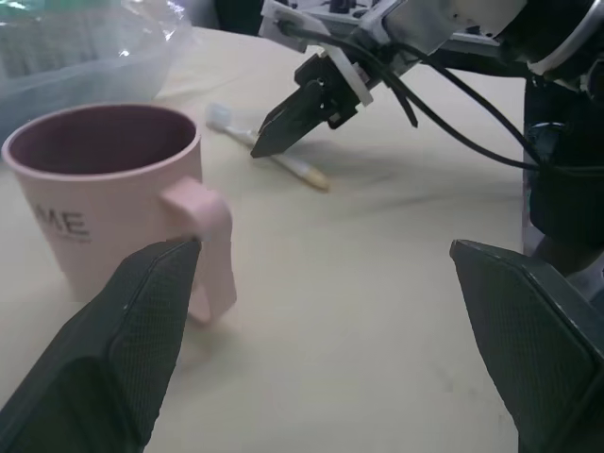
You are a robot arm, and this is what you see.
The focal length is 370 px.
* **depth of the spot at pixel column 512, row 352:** 2.8 in
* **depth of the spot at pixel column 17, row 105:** 11.7 in
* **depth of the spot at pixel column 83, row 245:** 6.1 in
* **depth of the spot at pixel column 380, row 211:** 10.8 in
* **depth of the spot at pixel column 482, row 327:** 3.3 in
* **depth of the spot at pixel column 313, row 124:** 12.4 in
